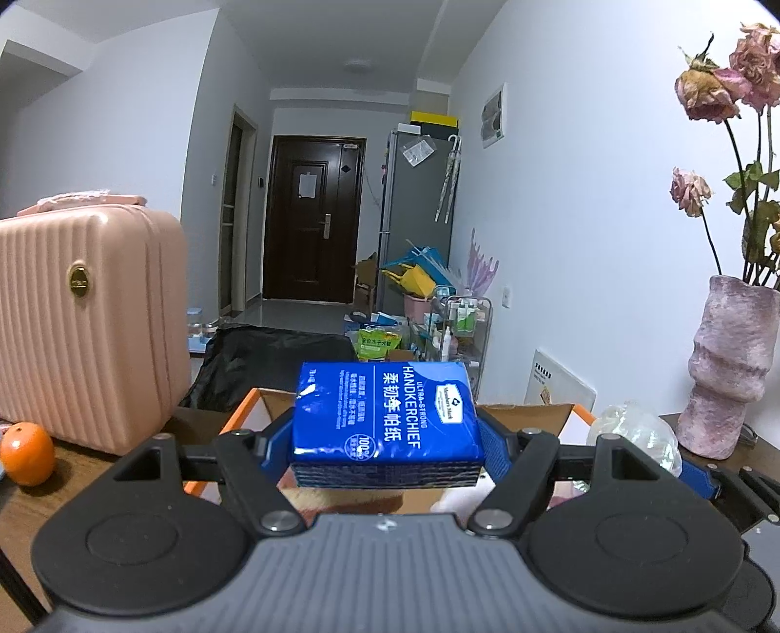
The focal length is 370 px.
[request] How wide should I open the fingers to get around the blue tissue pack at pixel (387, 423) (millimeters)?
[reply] 69
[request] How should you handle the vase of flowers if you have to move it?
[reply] Slowly, keeping it upright
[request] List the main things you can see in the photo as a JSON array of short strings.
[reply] ["suitcase", "orange fruit", "tissue pack", "open box", "vase of flowers", "door", "fridge", "black bag"]
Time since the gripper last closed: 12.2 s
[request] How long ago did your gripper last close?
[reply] 12.2 s
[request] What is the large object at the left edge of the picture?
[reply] A pink suitcase
